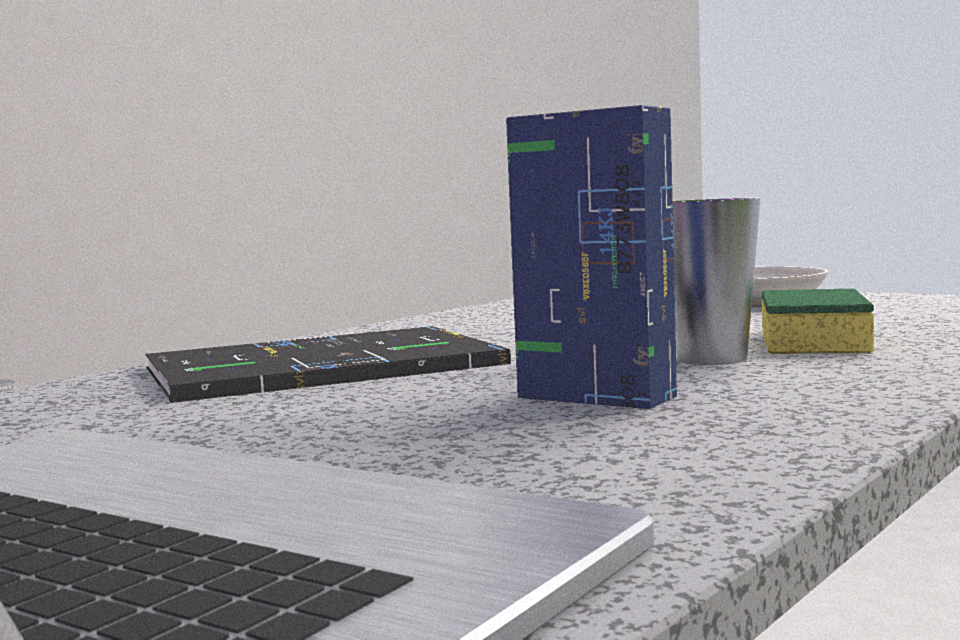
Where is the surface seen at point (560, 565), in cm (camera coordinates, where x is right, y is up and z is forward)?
(2.5, -7.6, 32.8)

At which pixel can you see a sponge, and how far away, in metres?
(817, 321), 0.762 metres

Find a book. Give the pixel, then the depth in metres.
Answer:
(317, 362), 0.756 metres

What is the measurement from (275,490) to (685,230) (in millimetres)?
396

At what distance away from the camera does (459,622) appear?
0.945ft

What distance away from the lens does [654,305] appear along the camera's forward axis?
0.603 meters

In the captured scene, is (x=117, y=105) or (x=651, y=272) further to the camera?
(x=117, y=105)

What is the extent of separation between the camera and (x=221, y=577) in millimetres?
328

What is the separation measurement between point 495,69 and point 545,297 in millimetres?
4443

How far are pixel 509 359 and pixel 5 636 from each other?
62.1cm

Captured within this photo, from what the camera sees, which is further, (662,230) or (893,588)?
(893,588)

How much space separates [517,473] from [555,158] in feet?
0.705

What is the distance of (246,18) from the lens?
401.1 cm

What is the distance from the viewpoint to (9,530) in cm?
38.6

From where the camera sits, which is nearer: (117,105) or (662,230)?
(662,230)

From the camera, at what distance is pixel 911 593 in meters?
2.161

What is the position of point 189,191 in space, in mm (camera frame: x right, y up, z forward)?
(-1069, 473, 3891)

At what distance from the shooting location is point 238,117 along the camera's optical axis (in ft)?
13.164

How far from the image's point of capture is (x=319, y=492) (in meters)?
0.421
